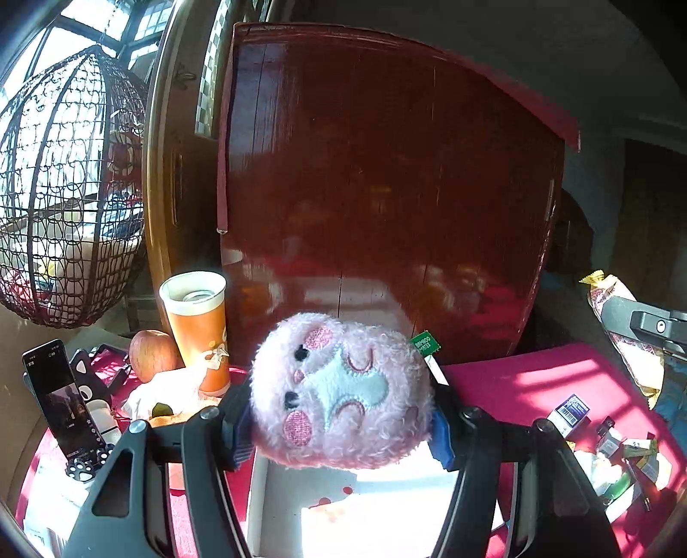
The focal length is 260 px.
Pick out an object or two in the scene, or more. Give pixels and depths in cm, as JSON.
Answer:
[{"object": "white box", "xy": [387, 515], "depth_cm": 20.7}]

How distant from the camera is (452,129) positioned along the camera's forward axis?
0.29 metres

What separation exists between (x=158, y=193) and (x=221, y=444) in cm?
35.8

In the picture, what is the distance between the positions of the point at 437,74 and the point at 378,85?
0.291 feet

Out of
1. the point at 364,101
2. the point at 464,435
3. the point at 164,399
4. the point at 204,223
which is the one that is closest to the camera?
the point at 464,435

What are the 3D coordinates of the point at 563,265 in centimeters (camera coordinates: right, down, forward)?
(207.4, -22.8, 179.9)

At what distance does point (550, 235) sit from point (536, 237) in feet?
0.14

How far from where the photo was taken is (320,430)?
0.07 metres

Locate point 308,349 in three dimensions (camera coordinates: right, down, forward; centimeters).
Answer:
(-1.1, 2.0, 8.7)

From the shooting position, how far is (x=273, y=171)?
0.981 feet

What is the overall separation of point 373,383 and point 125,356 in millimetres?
460

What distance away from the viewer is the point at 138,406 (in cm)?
20.8

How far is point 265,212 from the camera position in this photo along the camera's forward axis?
32.0 cm

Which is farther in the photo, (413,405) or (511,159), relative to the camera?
(511,159)

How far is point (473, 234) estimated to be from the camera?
35.7 cm

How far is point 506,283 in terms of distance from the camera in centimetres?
39.9

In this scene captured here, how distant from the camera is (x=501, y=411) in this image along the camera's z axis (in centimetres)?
34.3

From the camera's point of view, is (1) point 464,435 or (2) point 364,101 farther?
(2) point 364,101
